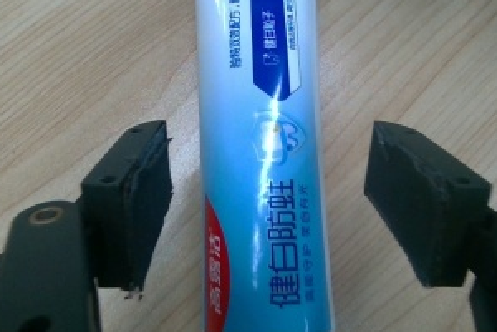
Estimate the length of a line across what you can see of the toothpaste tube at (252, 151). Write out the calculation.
Actual span ≈ 3.5 cm
Opposite edges: (202, 153), (318, 150)
Span in the image = √((318 − 202)² + (153 − 150)²) = 116 px
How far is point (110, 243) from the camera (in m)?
0.07
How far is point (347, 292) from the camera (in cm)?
12.6
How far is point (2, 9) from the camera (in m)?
0.15
